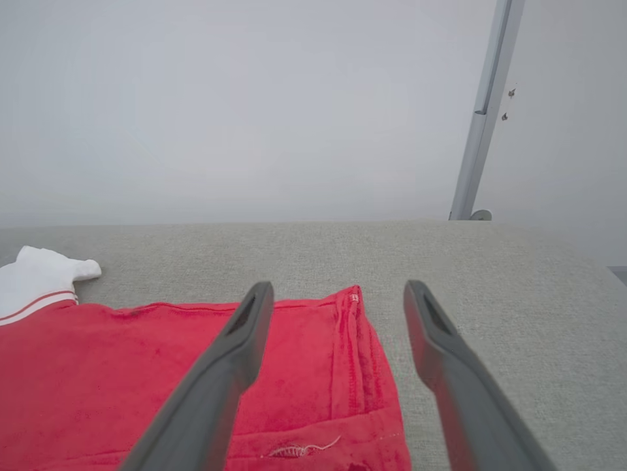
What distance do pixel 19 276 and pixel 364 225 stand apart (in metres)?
0.389

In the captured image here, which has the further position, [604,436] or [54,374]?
[54,374]

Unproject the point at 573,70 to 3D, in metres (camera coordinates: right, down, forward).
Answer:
(0.420, -0.267, 0.485)

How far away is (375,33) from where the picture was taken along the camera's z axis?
0.445 metres

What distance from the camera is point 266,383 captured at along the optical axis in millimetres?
235

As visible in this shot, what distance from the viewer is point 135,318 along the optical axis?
0.291m

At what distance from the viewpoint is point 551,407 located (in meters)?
0.210

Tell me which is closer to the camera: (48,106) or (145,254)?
(145,254)

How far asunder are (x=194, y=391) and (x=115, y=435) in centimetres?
20.2

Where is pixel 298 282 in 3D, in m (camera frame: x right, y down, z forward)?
(-0.014, 0.047, 0.319)

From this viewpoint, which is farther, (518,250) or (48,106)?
(48,106)

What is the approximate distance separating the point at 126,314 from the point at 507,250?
1.301ft

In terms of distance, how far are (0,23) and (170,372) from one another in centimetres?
53.0

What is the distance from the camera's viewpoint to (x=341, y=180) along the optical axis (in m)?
0.574

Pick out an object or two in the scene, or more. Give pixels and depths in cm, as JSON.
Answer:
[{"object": "slim metal post", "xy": [485, 110], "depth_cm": 51.0}, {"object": "plain pale wall", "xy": [175, 98], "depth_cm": 50.0}]

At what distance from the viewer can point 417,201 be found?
59.6 centimetres

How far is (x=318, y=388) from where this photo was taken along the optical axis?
229 mm

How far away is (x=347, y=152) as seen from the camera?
0.546 metres
